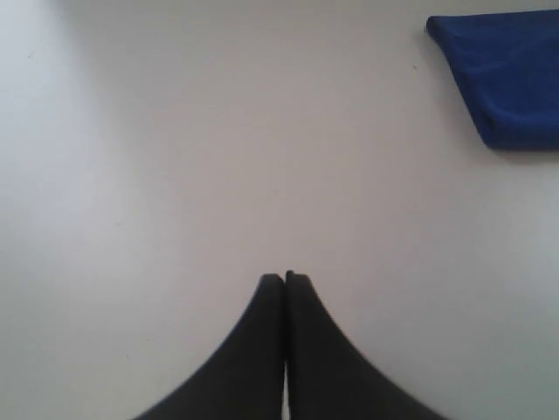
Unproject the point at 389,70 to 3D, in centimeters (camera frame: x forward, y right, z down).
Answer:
(38.8, 10.1, -10.8)

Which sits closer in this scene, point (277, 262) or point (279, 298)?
point (279, 298)

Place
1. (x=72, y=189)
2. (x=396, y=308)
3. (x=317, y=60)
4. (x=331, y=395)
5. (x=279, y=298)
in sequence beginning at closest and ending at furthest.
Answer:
(x=331, y=395), (x=279, y=298), (x=396, y=308), (x=72, y=189), (x=317, y=60)

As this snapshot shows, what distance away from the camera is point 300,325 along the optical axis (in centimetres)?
8.8

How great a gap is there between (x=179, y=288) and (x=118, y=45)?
11.95 inches

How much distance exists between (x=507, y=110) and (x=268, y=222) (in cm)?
19.3

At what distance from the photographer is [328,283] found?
24.4 centimetres

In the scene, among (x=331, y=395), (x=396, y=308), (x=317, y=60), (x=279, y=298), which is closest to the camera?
(x=331, y=395)

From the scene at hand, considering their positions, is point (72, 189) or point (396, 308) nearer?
point (396, 308)

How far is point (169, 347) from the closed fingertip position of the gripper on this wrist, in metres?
0.13

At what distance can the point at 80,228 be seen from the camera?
276mm

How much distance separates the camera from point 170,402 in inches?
2.49

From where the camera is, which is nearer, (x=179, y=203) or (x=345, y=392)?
(x=345, y=392)

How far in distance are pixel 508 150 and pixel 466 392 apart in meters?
0.18

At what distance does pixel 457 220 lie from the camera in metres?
0.27

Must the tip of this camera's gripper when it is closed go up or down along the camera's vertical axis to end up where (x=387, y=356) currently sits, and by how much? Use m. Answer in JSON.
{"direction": "down", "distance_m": 0.050}

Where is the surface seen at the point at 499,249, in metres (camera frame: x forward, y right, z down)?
(0.255, 0.130, 0.035)

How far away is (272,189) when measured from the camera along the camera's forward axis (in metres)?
0.29

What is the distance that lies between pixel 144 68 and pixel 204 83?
0.07 meters

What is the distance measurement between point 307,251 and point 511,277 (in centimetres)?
11.5

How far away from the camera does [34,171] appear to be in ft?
1.03

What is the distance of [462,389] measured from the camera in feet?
0.66

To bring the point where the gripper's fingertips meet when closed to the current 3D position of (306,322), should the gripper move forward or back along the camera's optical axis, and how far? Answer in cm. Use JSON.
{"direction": "back", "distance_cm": 3.1}

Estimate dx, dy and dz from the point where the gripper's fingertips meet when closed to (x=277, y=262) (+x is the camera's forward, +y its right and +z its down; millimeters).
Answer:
(134, -2, 11)

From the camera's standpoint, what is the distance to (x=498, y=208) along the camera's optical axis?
0.28m

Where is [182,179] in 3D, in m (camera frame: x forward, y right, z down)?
(0.303, -0.068, -0.008)

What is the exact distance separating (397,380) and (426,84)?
0.835 feet
